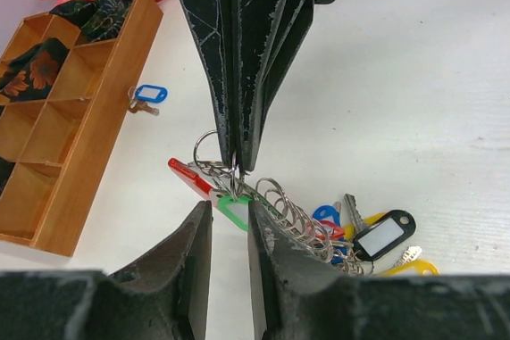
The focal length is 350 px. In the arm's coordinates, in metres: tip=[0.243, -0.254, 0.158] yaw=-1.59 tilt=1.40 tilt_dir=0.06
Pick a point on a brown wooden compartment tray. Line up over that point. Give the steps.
Brown wooden compartment tray: pixel (46, 136)
Going straight down, the gripper lands at: (238, 214)
Offset right in the picture ~ -0.299 m
Offset up in the picture ~ 0.180 m
Picture right, in the arm's axes = (cos(yaw), sin(yaw)) = (cos(-1.59), sin(-1.59)) = (-0.019, -1.000)
Picture up, in the arm's axes = (-sin(yaw), cos(yaw)) = (1.000, -0.019)
Move = offset right * picture right + offset up * picture up = -0.299 * (-0.019, -1.000) + 0.180 * (1.000, -0.019) = (0.186, 0.296) m
Target = tip + move = (0.243, -0.254) + (0.186, 0.296) = (0.429, 0.042) m
Distance to move = sqrt(0.186**2 + 0.296**2) = 0.350 m
Lined up before moving (within 0.02 m)? 0.350 >= 0.02, so no
